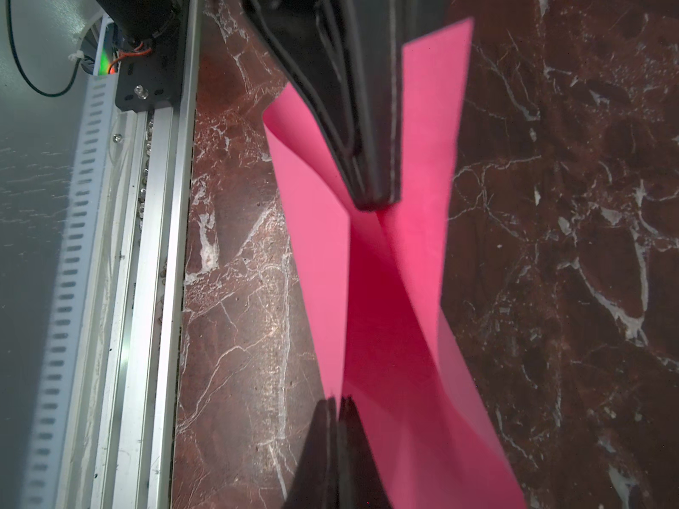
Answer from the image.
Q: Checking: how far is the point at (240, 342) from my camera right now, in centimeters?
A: 23.5 centimeters
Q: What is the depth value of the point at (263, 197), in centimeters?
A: 26.0 centimeters
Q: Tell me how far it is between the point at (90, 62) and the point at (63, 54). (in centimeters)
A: 4.3 centimeters
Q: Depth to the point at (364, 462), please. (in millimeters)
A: 68 millimeters
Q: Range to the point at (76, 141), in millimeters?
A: 302 millimeters
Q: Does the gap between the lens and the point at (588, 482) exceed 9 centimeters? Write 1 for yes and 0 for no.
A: 1
